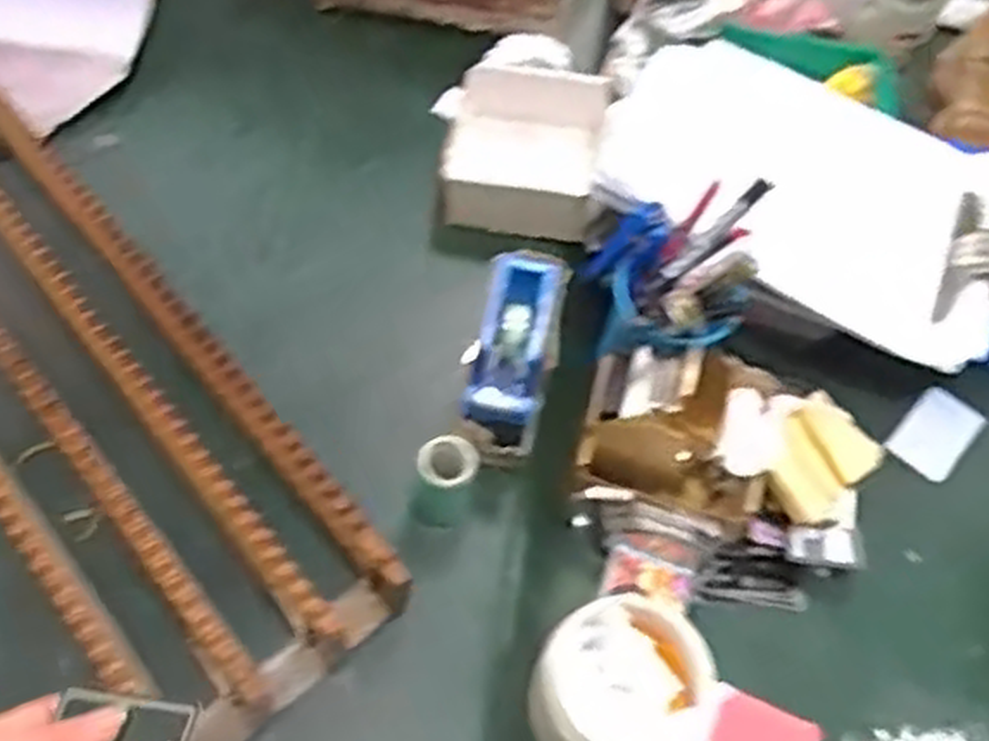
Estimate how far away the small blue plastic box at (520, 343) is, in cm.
69.4
